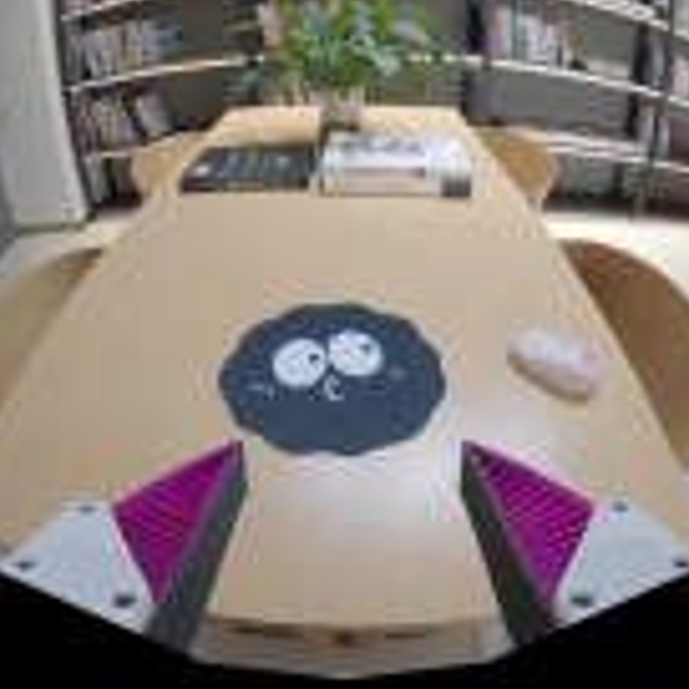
Comparing how far pixel (575,174) and pixel (382,159) are from the camera, the nearer is pixel (382,159).
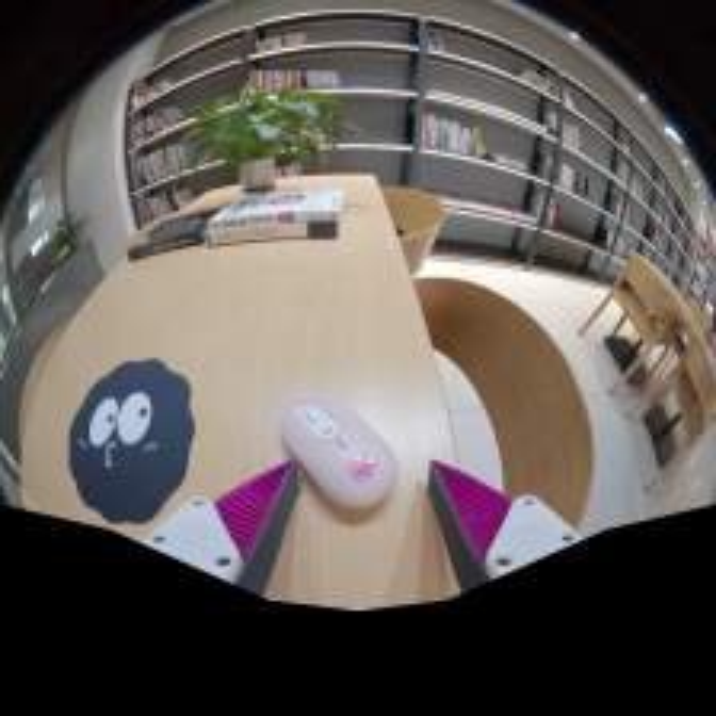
Comparing how far pixel (263,183) and pixel (487,164) are from the camera, the nearer is pixel (263,183).
